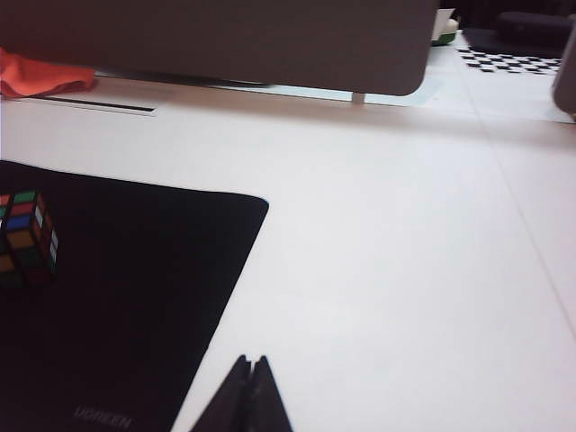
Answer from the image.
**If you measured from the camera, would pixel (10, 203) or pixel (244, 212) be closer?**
Pixel (10, 203)

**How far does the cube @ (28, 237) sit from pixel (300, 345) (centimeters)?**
Roughly 22.2 centimeters

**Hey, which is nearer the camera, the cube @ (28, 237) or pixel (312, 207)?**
The cube @ (28, 237)

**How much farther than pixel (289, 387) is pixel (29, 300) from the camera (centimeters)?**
Roughly 5.2 centimeters

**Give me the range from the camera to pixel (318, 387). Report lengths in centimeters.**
Roughly 27.3 centimeters

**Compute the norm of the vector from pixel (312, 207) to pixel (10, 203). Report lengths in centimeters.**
Roughly 27.7 centimeters

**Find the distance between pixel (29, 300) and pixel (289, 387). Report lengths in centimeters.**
Roughly 21.7 centimeters

